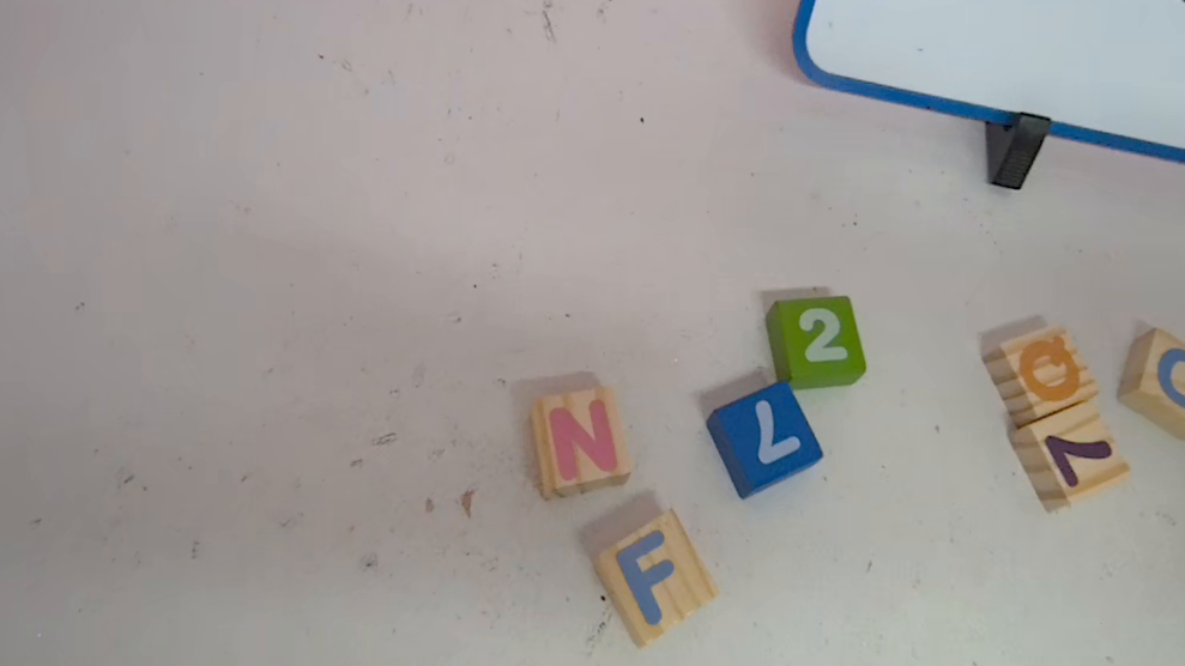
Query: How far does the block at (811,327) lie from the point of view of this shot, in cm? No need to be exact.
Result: 30
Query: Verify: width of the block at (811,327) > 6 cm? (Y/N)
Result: N
